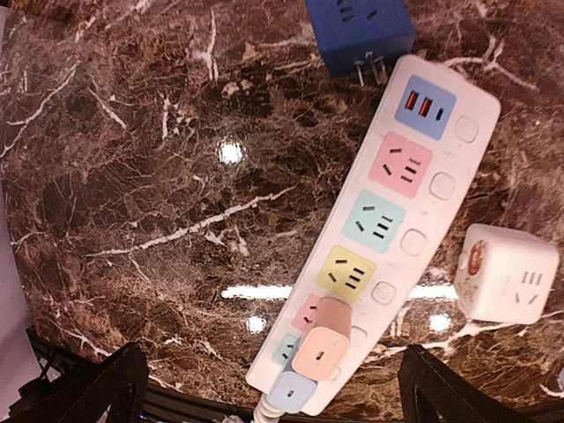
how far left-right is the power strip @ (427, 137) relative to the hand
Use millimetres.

right 98 millimetres

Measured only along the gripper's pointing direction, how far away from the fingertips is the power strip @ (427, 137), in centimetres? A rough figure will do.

11 centimetres

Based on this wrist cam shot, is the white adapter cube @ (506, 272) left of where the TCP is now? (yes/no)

no

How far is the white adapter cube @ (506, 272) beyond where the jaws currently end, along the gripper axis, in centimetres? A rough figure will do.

5 centimetres

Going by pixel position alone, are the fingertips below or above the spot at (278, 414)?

above

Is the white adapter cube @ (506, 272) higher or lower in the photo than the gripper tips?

higher

